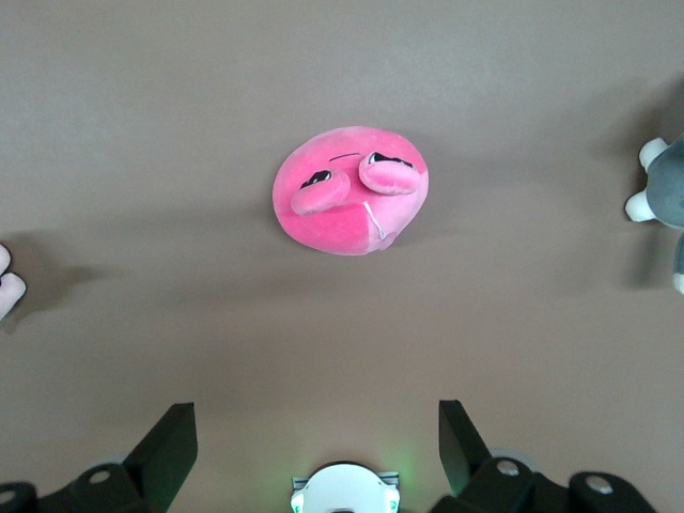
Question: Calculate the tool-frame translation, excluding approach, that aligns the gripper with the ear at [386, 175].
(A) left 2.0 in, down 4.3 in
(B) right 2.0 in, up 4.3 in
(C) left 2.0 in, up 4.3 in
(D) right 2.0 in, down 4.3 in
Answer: B

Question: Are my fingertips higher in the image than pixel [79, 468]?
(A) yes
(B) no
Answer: A

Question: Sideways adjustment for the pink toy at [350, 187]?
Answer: right 0.7 in

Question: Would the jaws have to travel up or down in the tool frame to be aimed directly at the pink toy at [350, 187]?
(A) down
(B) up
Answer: B

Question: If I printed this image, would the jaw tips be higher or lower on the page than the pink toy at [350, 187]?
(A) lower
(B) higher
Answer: A

